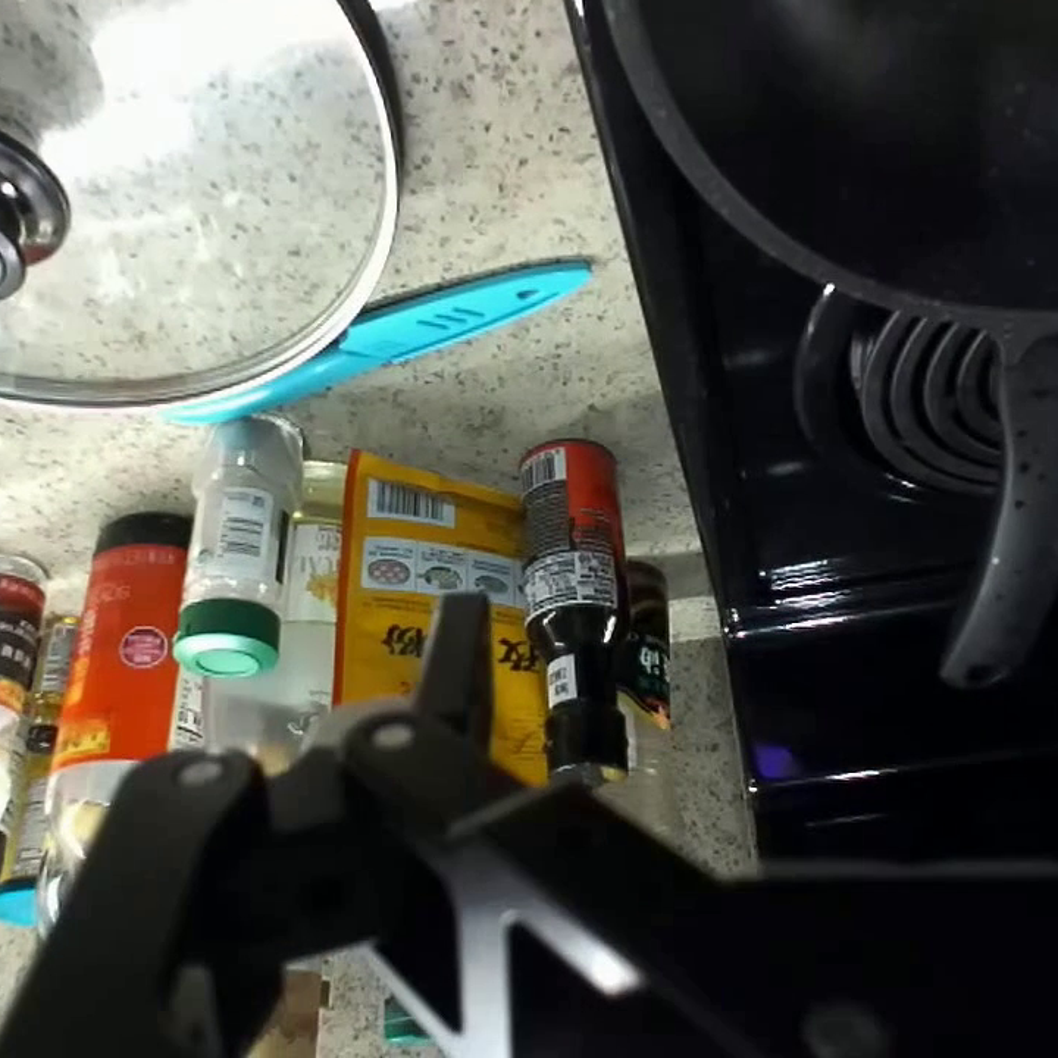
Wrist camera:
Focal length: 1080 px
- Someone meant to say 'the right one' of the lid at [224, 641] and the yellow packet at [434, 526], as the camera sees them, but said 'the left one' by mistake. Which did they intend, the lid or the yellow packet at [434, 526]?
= the yellow packet
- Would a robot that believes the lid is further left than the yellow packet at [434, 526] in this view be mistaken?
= no
